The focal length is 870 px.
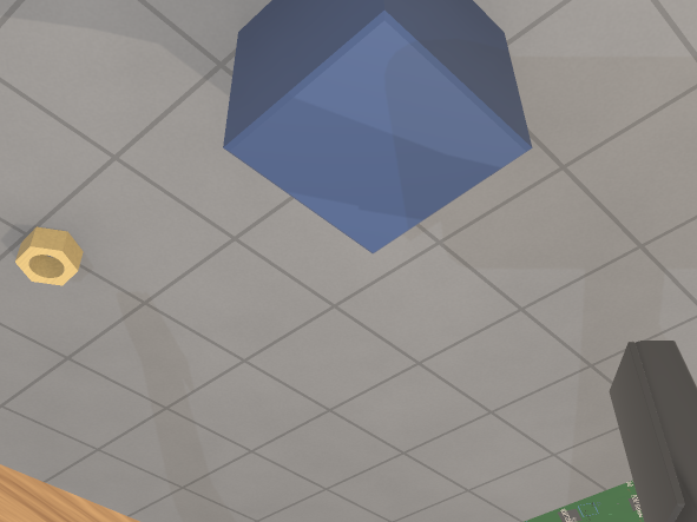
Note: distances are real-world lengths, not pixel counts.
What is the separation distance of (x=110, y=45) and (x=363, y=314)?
99 mm

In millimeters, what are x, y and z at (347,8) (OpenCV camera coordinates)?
(0, -40, 137)

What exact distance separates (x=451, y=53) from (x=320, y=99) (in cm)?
2.2

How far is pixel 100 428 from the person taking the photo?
0.275 m

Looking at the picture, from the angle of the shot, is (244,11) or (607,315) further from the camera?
(607,315)

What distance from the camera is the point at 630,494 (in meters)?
2.252

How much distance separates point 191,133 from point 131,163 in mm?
17

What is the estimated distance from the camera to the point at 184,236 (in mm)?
212

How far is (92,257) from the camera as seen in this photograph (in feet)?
0.711

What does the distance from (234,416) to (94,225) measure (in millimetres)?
88

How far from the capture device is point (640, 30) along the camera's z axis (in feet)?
0.561

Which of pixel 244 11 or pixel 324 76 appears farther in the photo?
pixel 244 11

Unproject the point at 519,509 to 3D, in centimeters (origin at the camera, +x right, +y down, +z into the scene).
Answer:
(6.3, 9.1, 31.9)

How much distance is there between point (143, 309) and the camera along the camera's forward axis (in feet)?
0.761

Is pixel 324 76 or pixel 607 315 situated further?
pixel 607 315

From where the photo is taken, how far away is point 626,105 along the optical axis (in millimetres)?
185

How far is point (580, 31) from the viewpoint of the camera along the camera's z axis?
171mm
